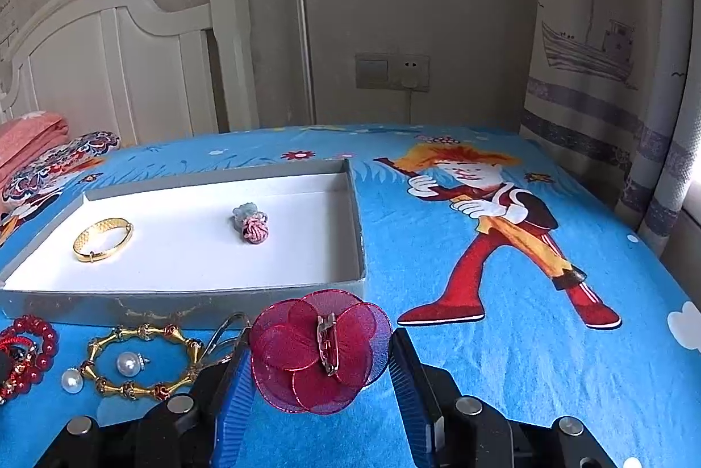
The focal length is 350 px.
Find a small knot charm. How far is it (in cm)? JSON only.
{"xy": [249, 219], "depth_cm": 26.1}
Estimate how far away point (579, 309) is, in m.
0.18
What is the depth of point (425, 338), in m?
0.18
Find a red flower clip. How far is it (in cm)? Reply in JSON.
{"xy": [318, 348], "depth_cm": 11.2}
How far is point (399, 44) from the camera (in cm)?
70.4
